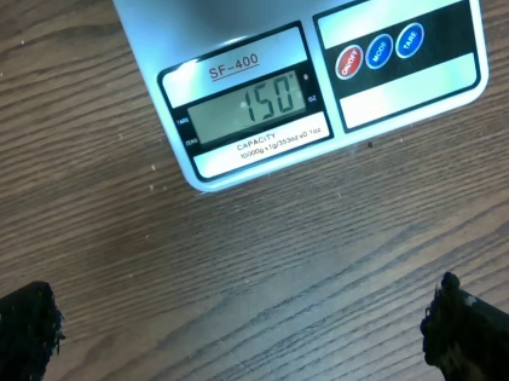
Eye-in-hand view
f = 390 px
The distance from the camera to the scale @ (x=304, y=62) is 0.177 meters.
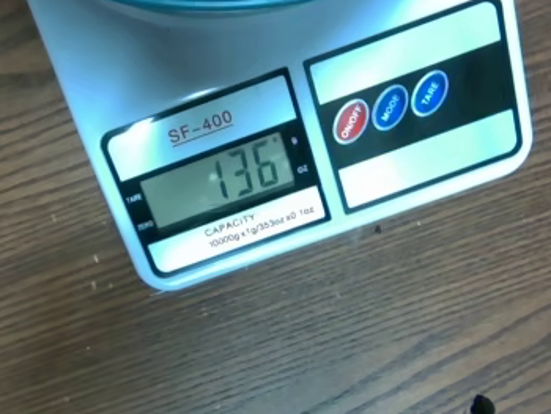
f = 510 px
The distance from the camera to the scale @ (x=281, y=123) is 0.177 meters.
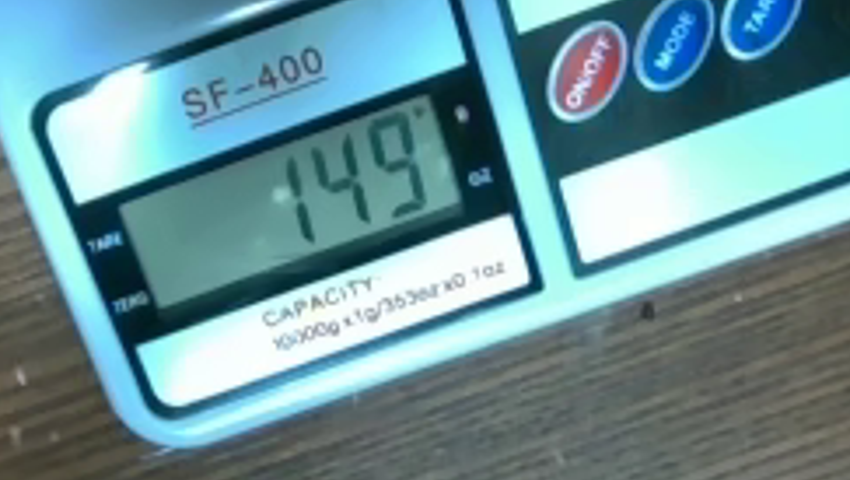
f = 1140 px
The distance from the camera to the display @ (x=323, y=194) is 0.181 meters.
